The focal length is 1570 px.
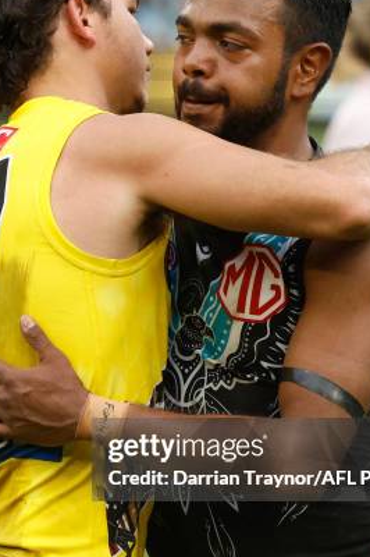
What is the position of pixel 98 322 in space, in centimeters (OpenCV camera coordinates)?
(-17, 9, 313)

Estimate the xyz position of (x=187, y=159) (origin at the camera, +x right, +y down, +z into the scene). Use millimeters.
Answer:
(4, -233, 3091)

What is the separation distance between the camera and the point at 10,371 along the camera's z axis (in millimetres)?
3131

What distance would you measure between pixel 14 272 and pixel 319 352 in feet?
2.10

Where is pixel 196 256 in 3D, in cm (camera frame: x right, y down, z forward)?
(3, -5, 345)

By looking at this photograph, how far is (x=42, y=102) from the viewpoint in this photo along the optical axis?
3289 mm

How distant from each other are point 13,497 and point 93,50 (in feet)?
3.19

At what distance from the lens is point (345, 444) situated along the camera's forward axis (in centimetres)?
330

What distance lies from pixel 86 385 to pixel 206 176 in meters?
0.49

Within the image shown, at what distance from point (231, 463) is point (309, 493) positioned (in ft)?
0.68

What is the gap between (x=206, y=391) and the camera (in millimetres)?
3410

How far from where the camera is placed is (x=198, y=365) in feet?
11.2

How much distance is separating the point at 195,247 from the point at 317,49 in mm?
521

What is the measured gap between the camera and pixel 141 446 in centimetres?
318

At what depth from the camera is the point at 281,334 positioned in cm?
333

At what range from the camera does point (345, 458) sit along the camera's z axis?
336cm

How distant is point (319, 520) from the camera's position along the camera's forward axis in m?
3.44

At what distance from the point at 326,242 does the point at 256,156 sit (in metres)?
0.26
